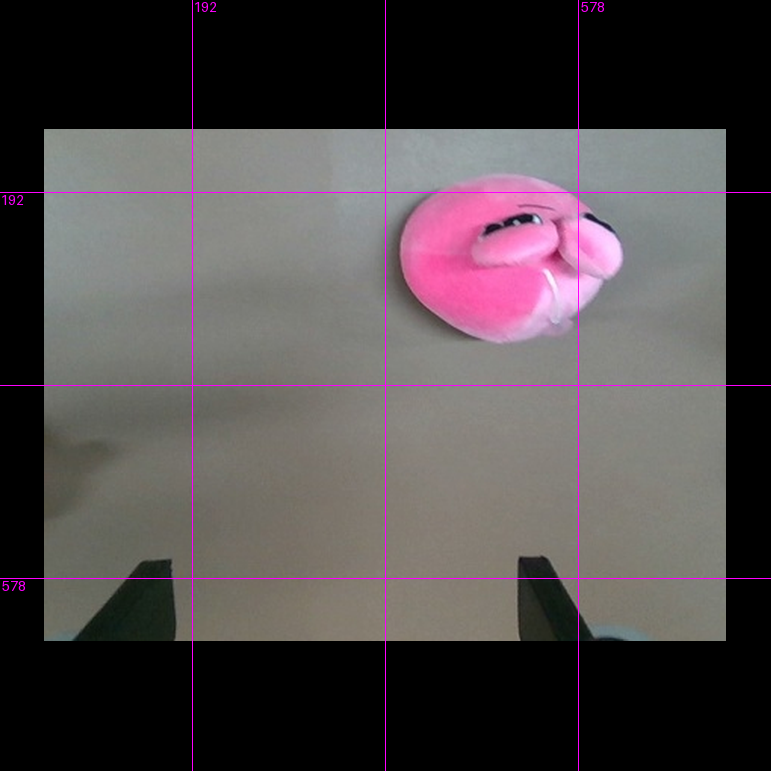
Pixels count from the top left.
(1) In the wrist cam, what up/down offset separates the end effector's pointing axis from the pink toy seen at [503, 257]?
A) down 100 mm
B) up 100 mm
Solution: B
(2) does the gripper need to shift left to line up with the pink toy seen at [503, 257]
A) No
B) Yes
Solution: A
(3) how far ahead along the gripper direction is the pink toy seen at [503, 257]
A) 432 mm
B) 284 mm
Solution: B
